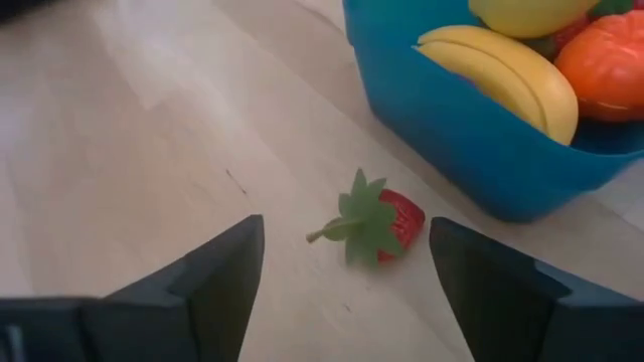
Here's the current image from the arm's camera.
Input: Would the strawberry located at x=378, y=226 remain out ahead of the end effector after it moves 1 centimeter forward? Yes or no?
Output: Yes
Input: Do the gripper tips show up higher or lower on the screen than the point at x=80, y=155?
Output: Lower
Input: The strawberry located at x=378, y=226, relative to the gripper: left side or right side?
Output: Right
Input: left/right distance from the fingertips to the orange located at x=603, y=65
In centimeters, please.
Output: Right by 11.5 centimeters
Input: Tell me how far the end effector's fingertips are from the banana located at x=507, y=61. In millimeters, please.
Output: 112 millimeters
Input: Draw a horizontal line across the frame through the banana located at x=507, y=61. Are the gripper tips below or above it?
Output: Below
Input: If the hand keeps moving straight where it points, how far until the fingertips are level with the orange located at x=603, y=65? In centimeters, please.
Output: 5.7 centimeters
